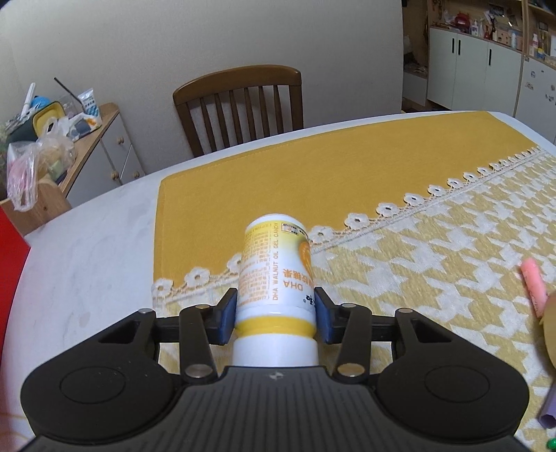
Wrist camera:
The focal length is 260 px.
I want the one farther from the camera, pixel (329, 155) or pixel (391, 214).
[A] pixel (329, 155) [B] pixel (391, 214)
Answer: A
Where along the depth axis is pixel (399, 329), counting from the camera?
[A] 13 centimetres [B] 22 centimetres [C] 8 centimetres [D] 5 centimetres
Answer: C
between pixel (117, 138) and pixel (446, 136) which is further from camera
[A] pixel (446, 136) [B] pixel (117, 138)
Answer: B
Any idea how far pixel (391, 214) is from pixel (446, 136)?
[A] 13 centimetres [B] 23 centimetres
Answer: B
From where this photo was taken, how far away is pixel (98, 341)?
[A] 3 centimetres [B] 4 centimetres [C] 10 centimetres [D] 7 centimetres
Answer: D
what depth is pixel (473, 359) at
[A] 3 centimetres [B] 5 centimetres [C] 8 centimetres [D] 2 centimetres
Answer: B
